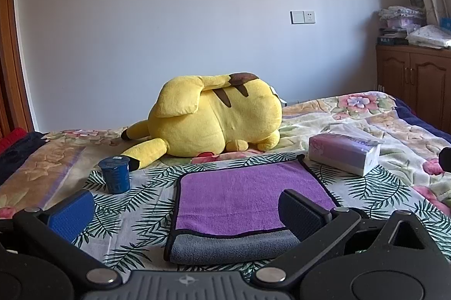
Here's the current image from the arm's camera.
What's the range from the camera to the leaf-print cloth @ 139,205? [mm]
538mm
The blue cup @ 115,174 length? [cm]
8.2cm
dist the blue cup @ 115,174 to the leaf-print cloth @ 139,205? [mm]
85mm
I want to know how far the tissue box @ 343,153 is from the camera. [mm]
552mm
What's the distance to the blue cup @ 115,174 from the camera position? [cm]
57.4cm
